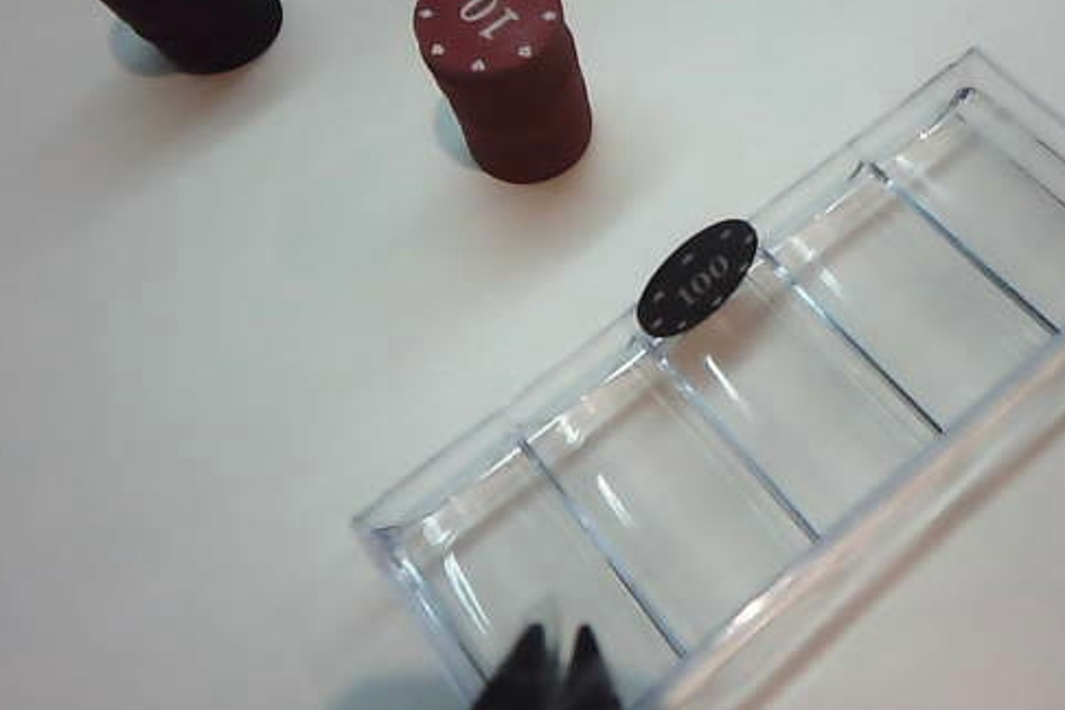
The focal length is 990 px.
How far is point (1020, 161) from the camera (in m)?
0.286
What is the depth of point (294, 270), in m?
0.289
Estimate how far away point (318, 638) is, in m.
0.244
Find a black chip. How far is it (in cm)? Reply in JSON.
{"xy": [708, 266], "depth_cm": 25.0}
